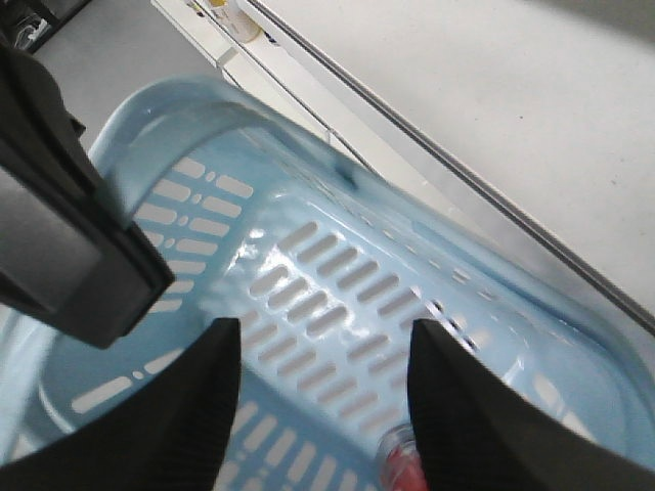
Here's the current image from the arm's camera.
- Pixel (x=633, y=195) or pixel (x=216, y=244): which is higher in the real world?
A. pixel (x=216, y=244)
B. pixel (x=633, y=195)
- A.
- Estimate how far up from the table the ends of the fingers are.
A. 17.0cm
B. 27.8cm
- A.
